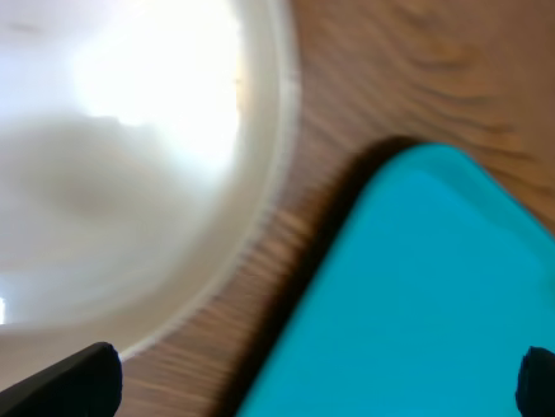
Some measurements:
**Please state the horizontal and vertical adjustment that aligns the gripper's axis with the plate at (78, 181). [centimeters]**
8.3 cm left / 2.2 cm up.

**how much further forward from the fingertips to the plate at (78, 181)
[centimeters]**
6.3 cm.

